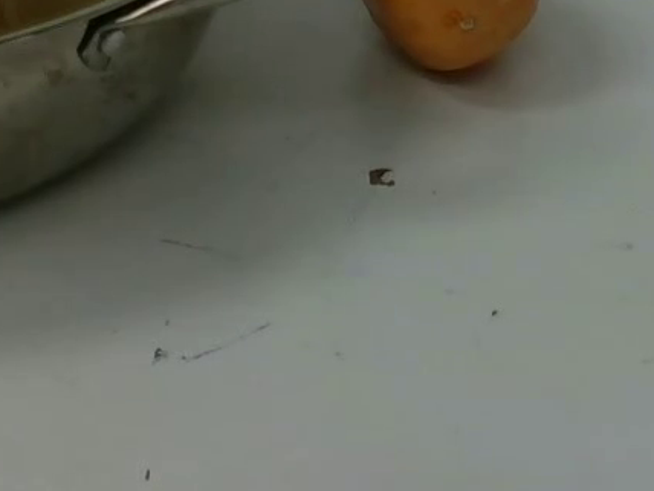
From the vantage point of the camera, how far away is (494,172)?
44.0cm

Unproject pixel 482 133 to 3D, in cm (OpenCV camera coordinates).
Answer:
(5.1, -3.7, 45.7)

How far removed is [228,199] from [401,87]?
0.279 feet

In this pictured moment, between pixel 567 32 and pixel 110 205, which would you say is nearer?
pixel 110 205

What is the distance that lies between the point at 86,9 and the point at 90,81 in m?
0.027

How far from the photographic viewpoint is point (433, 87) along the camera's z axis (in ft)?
1.581

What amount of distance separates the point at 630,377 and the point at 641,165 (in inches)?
4.06

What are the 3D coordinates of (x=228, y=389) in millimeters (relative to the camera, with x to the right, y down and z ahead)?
(-25, 37, 363)

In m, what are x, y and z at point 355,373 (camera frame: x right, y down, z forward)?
(0.007, 0.033, 0.365)

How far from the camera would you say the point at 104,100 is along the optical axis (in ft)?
1.334

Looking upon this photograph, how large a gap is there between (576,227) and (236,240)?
101mm

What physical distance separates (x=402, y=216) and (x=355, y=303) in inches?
1.71

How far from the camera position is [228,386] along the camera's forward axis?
364 millimetres

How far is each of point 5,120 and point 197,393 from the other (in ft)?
0.291

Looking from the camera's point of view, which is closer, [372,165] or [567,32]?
[372,165]

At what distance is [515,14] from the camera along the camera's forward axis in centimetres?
46.2

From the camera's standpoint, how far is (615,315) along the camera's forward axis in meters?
0.379

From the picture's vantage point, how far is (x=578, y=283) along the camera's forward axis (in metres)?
0.391

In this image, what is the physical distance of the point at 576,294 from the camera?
387mm

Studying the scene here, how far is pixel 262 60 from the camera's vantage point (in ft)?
1.636
